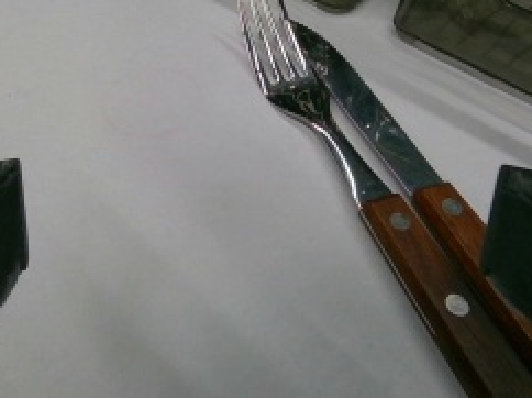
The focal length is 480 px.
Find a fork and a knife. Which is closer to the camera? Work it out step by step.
Fork: pixel (497, 379), depth ≈ 11.1 cm
Knife: pixel (456, 223), depth ≈ 13.9 cm
Depths: 11.1 < 13.9
Answer: fork
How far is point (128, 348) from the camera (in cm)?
12.7
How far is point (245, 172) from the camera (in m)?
0.164
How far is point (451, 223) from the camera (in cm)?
13.9
